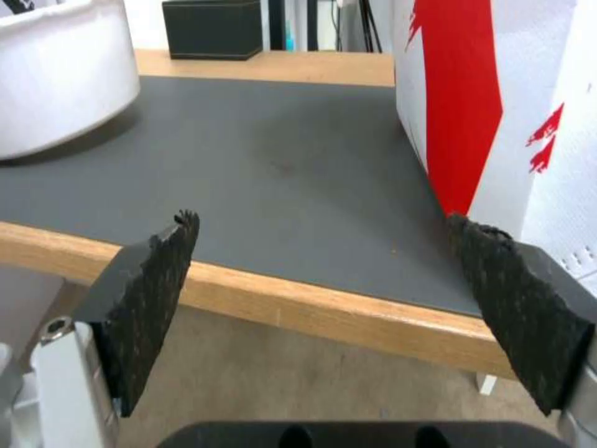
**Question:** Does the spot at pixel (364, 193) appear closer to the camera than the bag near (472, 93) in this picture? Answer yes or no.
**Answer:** No.

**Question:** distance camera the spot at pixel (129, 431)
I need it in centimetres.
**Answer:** 92.9 centimetres.

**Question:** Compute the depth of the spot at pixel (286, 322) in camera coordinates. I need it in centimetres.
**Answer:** 21.0 centimetres.

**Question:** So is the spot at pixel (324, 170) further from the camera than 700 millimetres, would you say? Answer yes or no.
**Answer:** No.

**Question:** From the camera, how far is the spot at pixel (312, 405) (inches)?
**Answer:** 37.7 inches.

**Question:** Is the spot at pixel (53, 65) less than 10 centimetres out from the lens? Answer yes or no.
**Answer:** No.

